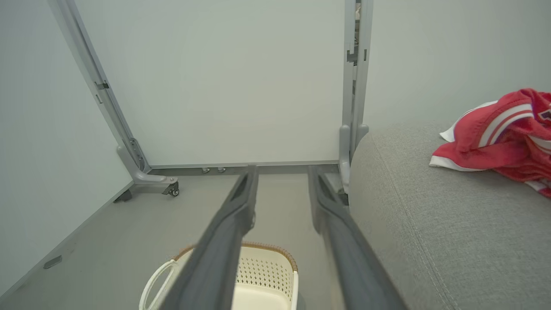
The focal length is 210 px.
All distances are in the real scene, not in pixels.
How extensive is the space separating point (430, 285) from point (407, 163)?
0.207 metres

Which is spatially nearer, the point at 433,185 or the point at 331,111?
the point at 433,185

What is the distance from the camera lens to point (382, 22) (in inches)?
25.03

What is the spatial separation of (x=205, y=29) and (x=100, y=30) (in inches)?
16.52

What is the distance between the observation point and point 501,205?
0.248 meters

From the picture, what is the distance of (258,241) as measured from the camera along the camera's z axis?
681 mm

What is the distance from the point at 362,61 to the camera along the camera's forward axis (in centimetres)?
70.2

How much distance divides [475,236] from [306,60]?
25.98 inches

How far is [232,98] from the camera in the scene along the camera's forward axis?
0.831 metres

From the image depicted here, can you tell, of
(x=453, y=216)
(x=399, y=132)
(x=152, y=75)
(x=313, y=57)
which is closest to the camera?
(x=453, y=216)

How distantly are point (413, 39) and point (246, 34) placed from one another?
54.0 centimetres

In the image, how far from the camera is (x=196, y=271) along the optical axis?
62mm

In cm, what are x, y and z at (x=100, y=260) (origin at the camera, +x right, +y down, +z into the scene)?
(-59.3, 36.0, 69.6)

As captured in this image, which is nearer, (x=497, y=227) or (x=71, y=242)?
(x=497, y=227)

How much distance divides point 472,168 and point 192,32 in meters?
0.848

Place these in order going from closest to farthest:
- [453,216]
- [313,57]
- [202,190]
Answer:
[453,216] < [313,57] < [202,190]

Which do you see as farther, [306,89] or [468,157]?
[306,89]

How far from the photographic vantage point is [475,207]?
25.7 centimetres

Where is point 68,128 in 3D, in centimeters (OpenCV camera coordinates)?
(-70.1, -9.0, 69.5)

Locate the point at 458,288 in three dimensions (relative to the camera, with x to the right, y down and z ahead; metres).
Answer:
(0.186, 0.135, 0.202)

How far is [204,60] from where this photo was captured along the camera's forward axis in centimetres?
77.4

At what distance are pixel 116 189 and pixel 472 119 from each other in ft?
3.656

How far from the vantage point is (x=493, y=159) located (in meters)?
0.256
